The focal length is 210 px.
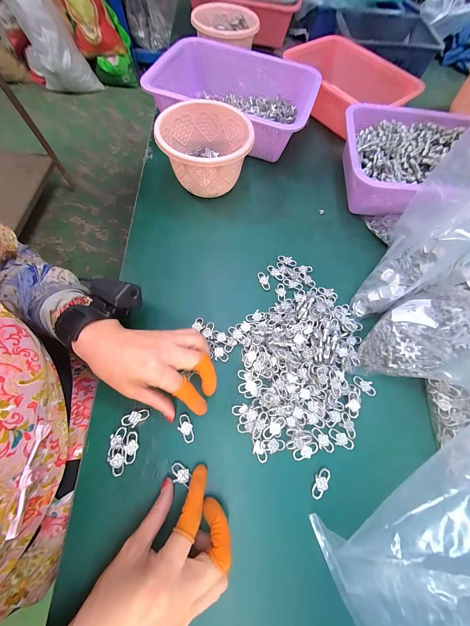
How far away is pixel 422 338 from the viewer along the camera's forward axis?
255 mm

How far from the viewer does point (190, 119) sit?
35.5cm

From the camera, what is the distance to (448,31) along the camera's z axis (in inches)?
23.97

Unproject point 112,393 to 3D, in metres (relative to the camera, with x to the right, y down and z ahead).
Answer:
(-0.151, 0.098, 0.261)

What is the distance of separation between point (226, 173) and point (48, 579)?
55.7 centimetres

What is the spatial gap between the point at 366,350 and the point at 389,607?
0.794ft

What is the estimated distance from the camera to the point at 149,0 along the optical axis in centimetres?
131.8

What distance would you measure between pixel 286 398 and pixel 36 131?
5.390 feet

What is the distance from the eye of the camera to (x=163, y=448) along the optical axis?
247 millimetres

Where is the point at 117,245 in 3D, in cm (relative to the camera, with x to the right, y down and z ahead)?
(-65.4, -37.8, 118.1)

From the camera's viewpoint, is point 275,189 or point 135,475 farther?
point 275,189

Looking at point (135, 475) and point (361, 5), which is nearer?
point (135, 475)

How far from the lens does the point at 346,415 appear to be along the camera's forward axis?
0.265m

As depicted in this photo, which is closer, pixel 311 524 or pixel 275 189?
pixel 311 524

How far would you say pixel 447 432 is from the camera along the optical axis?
0.256m

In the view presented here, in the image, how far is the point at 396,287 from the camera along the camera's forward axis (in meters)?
0.315

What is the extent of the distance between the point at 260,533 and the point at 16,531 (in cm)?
21.6

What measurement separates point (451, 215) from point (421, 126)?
8.15 inches

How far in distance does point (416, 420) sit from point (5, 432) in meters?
0.433

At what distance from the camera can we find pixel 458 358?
259 mm

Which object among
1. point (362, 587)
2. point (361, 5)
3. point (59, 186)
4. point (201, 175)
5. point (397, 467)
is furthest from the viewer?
point (59, 186)

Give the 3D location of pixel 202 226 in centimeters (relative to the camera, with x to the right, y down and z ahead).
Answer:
(-5.7, -15.1, 37.2)

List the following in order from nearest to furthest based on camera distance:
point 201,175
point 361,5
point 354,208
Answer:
point 201,175, point 354,208, point 361,5
